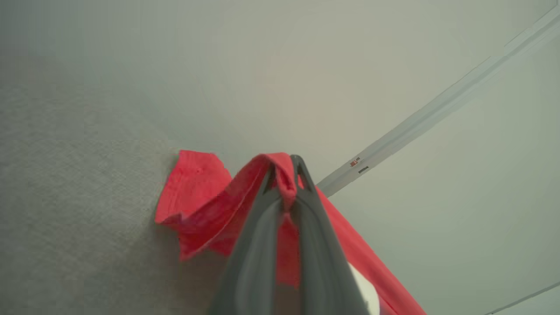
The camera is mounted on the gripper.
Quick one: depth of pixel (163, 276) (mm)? 173 mm.
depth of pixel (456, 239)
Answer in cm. 80.9 cm.
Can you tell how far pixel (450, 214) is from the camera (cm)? 75.9 cm.
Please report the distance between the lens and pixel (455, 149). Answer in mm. 647 mm.
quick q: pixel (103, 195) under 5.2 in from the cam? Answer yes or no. No.
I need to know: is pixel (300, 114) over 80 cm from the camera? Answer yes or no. No.
